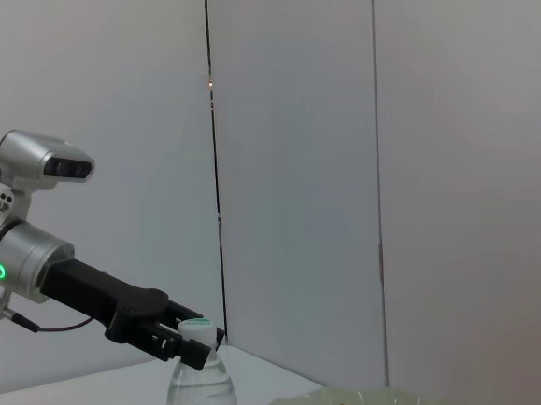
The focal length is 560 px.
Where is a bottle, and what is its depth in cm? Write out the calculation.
Position in the image: (202, 397)
Opposite edges: (170, 382), (232, 382)
Span in the image = 232 - 170 = 62 px
True span ≈ 5.2 cm
Depth = focal length * true span / span in the image = 560 * 5.2 / 62 = 47.0 cm
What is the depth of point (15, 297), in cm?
87.8
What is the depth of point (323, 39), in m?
0.736
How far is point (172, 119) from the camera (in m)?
0.976
